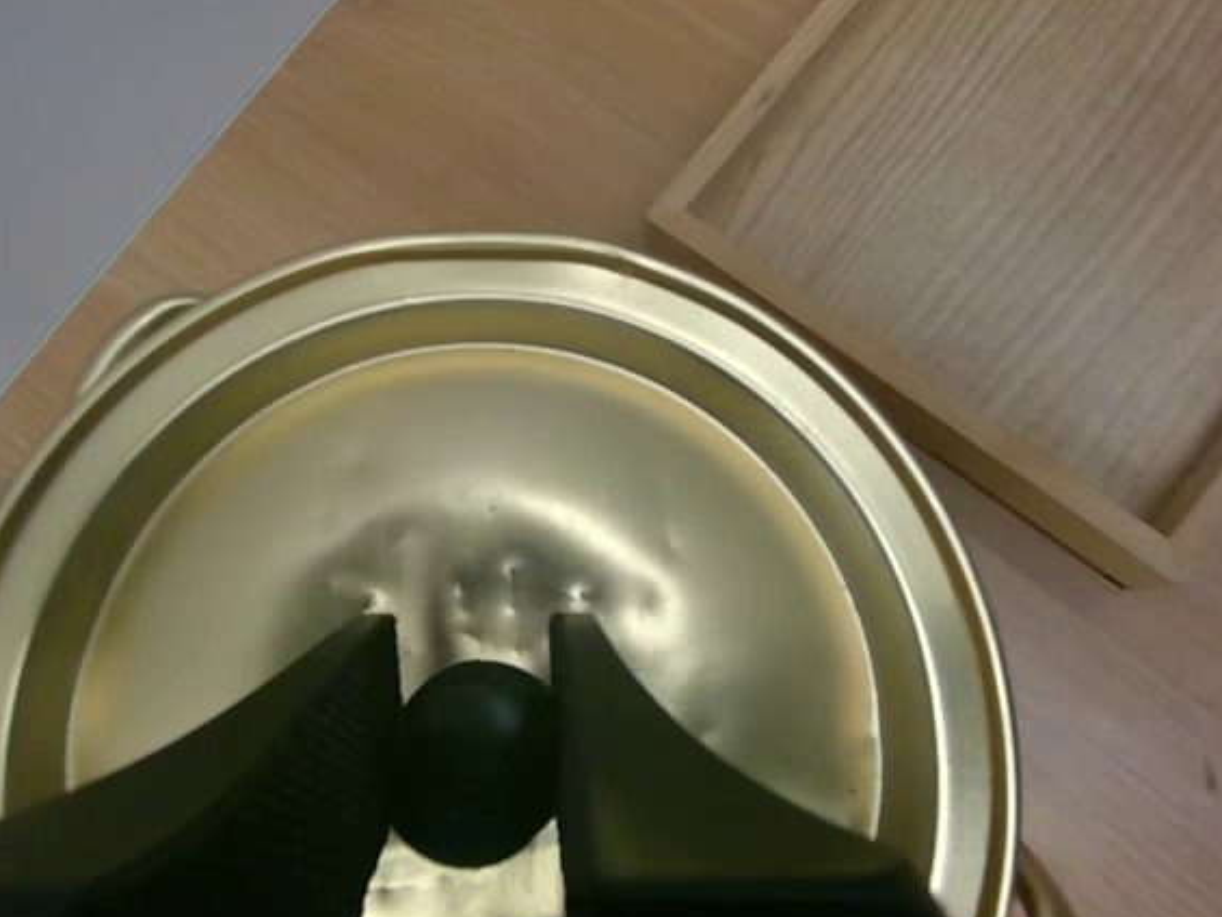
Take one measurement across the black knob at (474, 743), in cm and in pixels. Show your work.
Actual size ≈ 2.7 cm
Endpoints: (474, 660), (474, 866)
Apparent size = 866 − 660 = 206 px
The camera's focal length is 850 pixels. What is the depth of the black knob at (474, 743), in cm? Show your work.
Distance = focal length × actual size ÷ apparent size = 850 × 2.7 ÷ 206 = 11.1 cm
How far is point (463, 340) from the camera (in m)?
0.160
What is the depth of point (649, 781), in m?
0.070
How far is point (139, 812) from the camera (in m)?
0.066
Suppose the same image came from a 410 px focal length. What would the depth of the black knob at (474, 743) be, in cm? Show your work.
Distance = focal length × actual size ÷ apparent size = 410 × 2.7 ÷ 206 = 5.4 cm
